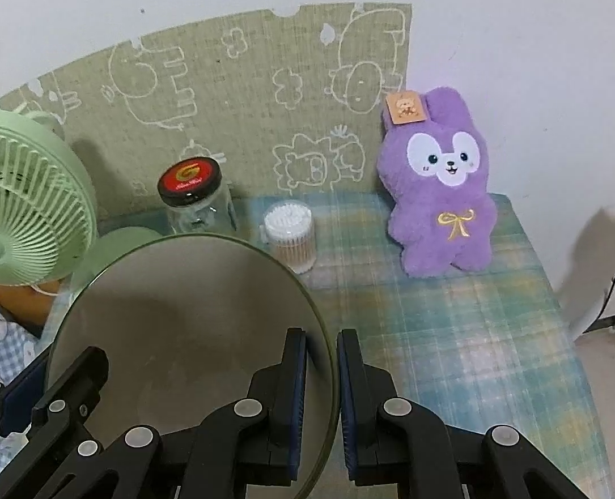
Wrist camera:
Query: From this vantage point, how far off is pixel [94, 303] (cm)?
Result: 13.8 centimeters.
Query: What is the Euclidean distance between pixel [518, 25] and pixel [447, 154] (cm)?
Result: 20.4 centimeters.
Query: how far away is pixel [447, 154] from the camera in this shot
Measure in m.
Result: 0.350 meters.
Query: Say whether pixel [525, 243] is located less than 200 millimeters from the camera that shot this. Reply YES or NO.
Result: NO.
